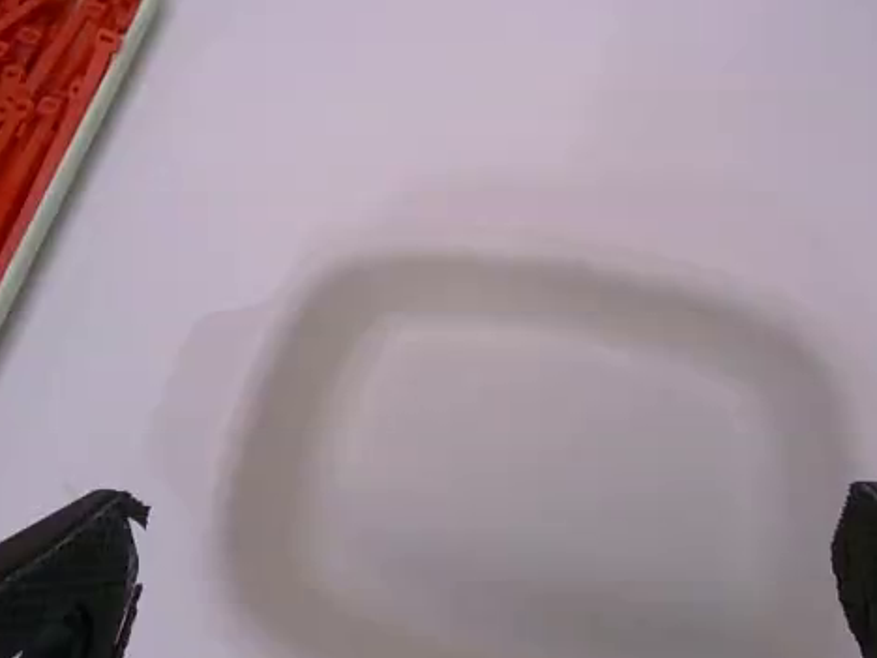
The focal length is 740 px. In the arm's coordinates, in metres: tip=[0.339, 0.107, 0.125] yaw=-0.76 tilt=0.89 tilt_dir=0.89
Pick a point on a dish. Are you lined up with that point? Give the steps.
Dish: at (521, 458)
Going straight down, the gripper lands at: (537, 569)
Gap right in the picture ≈ -0.005 m
Gap up in the picture ≈ 0.035 m
Picture right, in the arm's axes = (cos(yaw), sin(yaw)) = (cos(-0.76), sin(-0.76)) = (0.725, -0.689)
Picture up, in the arm's axes = (-sin(yaw), cos(yaw)) = (0.689, 0.725)
Move = gap right × picture right + gap up × picture up = -0.005 × (0.725, -0.689) + 0.035 × (0.689, 0.725) = (0.020, 0.029) m
Goal = tip + move = (0.339, 0.107) + (0.020, 0.029) = (0.359, 0.136) m
Distance to move = √(0.020² + 0.029²) = 0.035 m
Lined up (within 0.02 m)? 0.035 ≥ 0.02, so no
